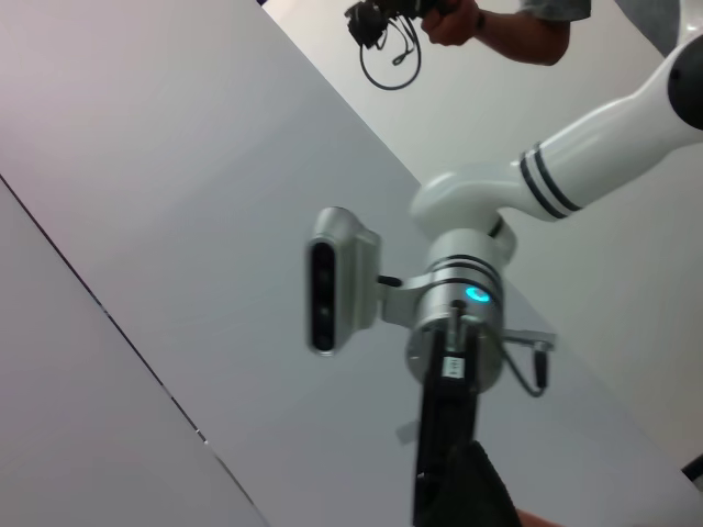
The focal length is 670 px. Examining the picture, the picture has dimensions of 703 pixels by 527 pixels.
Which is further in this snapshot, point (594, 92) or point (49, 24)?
point (594, 92)

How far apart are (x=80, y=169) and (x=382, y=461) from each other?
1.655 ft

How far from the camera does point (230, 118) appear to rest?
83.2cm

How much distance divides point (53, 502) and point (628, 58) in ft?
5.048

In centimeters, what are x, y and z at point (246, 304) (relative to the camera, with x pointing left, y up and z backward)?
(11.6, -4.5, -79.7)

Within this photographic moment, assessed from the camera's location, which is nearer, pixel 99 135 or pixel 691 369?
pixel 99 135

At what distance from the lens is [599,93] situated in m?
1.612

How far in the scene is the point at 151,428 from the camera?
0.770 m

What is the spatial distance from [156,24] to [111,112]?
127 millimetres

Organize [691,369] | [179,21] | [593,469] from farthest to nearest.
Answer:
[691,369] → [179,21] → [593,469]

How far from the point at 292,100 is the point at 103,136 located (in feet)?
0.777

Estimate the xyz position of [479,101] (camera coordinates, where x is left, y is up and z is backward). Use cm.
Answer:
(-32.4, 39.7, -161.2)

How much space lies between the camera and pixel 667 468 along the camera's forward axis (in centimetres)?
75.5

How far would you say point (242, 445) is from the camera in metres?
0.771

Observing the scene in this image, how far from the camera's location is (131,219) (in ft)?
2.675

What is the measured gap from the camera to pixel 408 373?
778mm

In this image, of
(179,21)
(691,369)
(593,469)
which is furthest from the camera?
(691,369)

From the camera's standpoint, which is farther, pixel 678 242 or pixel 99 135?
pixel 678 242

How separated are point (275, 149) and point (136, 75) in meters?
0.199

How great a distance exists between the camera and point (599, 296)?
1536 mm

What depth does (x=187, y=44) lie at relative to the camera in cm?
84.9

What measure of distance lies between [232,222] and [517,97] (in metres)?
1.031

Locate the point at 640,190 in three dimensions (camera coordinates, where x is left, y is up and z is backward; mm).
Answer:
(-689, 177, -1570)
